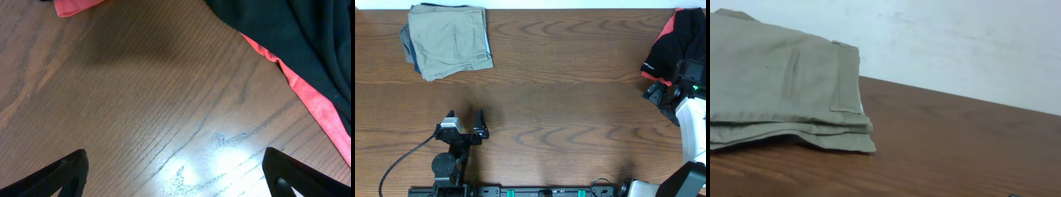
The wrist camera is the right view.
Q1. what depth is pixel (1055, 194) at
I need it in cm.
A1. 40.4

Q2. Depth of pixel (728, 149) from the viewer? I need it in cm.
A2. 31.5

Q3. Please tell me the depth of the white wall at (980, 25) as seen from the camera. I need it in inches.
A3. 22.7

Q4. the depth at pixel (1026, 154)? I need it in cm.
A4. 48.8

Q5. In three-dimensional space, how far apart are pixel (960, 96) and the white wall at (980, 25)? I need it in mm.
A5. 168

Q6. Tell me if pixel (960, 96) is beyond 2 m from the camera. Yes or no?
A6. no

